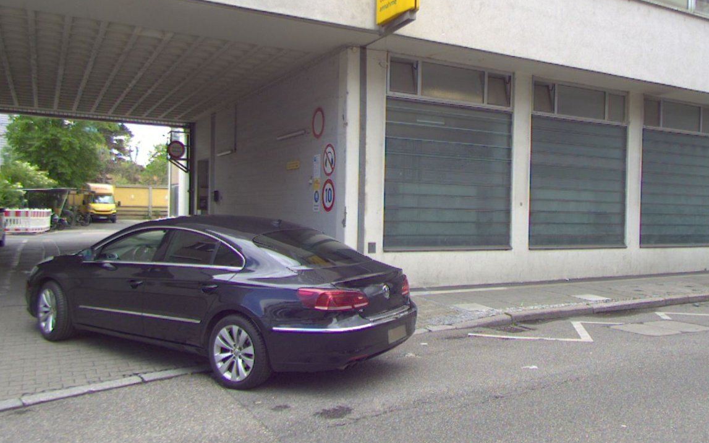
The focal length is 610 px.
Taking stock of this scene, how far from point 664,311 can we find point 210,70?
982 cm

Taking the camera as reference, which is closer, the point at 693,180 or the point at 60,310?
the point at 60,310

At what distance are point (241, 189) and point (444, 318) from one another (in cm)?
858

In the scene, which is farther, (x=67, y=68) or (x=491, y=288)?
(x=67, y=68)

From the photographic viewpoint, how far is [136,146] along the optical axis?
66429 mm

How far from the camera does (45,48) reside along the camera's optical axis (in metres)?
11.7

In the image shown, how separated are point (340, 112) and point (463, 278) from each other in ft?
12.6

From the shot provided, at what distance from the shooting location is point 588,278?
12.2m

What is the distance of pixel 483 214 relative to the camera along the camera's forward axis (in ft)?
39.0

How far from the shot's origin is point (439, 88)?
11213mm

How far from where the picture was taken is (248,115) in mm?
15100

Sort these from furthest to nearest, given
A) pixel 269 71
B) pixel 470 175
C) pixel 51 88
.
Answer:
pixel 51 88 > pixel 269 71 > pixel 470 175

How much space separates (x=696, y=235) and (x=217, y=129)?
13.2 m

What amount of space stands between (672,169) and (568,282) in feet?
16.6

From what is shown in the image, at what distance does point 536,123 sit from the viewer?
40.4 ft

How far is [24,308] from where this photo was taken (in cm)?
695

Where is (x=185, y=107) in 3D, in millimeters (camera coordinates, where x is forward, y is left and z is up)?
(18264, 4988, 3274)

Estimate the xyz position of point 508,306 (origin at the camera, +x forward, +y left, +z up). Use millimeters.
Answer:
(9027, -2307, -1216)

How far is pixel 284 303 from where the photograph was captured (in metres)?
5.12

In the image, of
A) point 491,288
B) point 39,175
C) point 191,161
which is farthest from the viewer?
point 39,175

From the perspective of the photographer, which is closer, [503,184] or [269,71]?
[503,184]

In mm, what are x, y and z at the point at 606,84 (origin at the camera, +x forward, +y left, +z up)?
(13127, -5544, 2906)

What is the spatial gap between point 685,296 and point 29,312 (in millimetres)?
10401
